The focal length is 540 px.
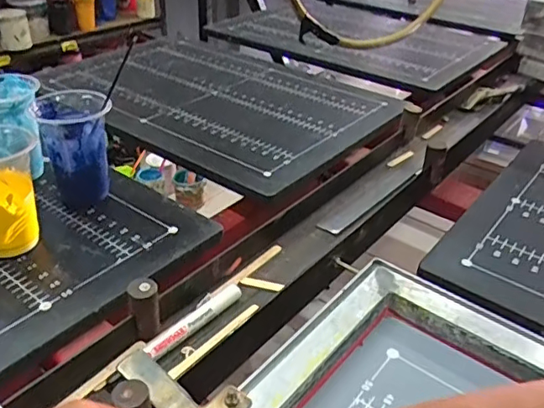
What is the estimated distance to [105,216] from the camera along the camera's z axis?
636mm

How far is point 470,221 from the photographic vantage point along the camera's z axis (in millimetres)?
645

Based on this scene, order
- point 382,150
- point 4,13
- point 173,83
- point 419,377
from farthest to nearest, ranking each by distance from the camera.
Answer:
point 4,13, point 173,83, point 382,150, point 419,377

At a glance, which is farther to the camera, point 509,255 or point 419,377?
point 509,255

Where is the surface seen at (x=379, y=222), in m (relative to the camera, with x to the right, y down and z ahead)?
(0.129, 0.023, 0.657)

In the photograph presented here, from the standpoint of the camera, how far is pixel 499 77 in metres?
1.000

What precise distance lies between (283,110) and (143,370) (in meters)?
0.617

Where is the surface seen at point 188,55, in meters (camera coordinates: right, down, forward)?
(-0.178, -0.316, 1.157)

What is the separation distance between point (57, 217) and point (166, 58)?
1.950 ft

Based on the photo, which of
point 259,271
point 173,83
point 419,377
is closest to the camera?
point 419,377

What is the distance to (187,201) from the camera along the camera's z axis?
229.7 centimetres

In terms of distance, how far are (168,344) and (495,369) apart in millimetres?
279

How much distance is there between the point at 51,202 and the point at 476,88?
76.6cm

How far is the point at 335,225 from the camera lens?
0.628 metres

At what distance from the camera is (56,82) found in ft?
3.353

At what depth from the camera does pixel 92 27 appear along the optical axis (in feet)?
7.534

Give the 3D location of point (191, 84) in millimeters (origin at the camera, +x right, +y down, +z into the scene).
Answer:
(-151, -226, 1027)

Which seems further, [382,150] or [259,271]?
[382,150]

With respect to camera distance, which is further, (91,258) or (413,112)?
(413,112)

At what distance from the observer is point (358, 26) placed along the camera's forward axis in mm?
1466

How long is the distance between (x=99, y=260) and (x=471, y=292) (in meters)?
0.378

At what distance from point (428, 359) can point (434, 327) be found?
0.032 meters

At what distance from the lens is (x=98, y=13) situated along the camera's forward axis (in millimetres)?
2394
